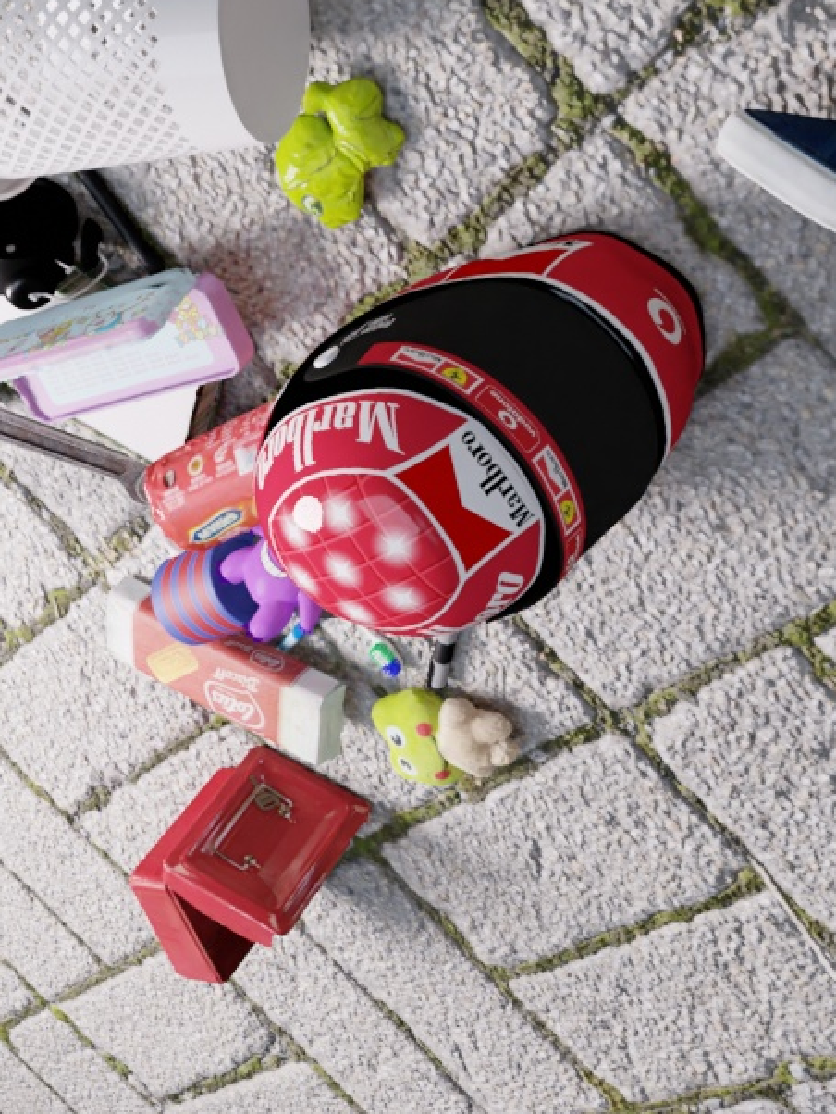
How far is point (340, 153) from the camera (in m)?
1.04
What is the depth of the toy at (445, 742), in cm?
130.5
